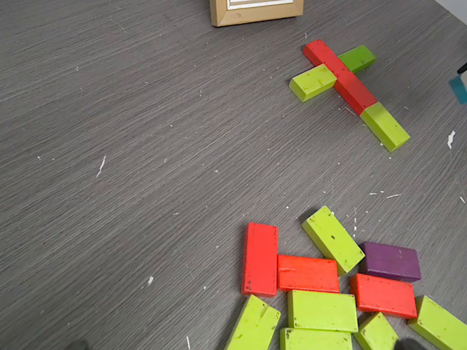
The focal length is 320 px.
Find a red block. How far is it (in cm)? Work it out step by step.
Location: (383, 294)
Edges: (350, 290), (415, 301)
Size in the image = √((415 - 350)² + (301 - 290)²) = 66 px
Physical size ≈ 6.3 cm
Distance from the camera = focal length × physical size / size in the image = 320 × 6.3 / 66 = 30.5 cm
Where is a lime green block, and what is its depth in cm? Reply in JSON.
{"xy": [443, 330], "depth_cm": 29.1}
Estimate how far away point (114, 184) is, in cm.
30.8
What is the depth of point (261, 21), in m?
0.473
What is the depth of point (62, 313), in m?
0.249
